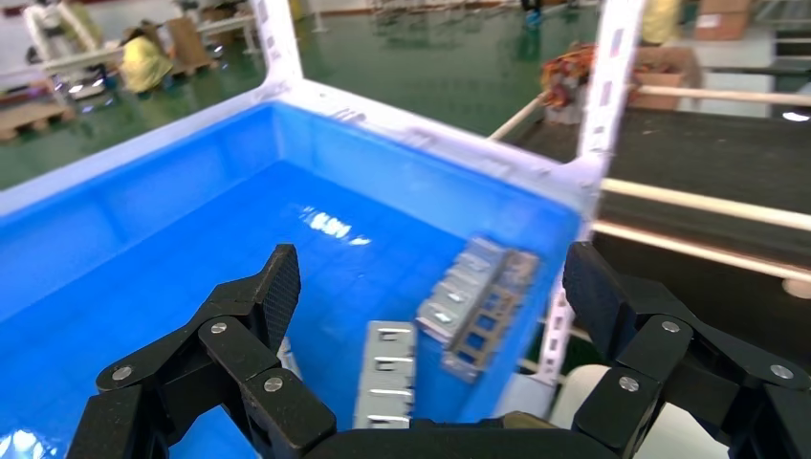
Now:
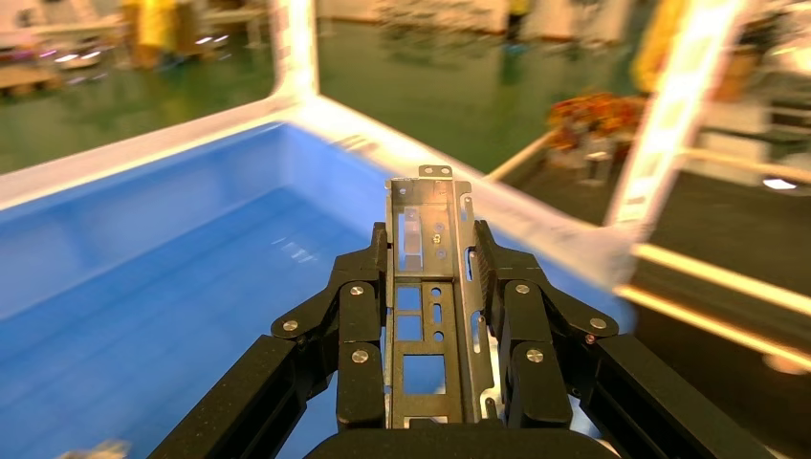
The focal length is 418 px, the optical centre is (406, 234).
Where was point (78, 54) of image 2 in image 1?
[86, 84]
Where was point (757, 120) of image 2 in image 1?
[767, 53]
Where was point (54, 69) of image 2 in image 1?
[67, 100]
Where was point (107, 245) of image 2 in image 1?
[133, 221]
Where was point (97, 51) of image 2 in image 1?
[103, 77]
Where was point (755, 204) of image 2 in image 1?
[755, 135]
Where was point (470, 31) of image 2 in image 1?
[464, 4]
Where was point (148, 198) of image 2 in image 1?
[161, 178]
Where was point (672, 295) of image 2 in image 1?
[674, 231]
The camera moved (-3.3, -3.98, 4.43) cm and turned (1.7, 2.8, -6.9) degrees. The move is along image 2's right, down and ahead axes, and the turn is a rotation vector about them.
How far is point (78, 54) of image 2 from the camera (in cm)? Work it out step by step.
Match in image 1: (86, 84)
Lens distortion: small
Corrected for the turn = (86, 84) rotated by (-1.7, -2.8, 6.9) degrees = (77, 53)
Shift in x = 77 − 78 = -1 px, too small to triangulate
Depth by eye ≈ 358.8 cm
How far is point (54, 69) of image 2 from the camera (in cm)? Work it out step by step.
Match in image 1: (67, 100)
Lens distortion: small
Corrected for the turn = (67, 100) rotated by (-1.7, -2.8, 6.9) degrees = (54, 66)
Shift in y = 66 − 69 = -3 px, too small to triangulate
Depth by eye ≈ 341.7 cm
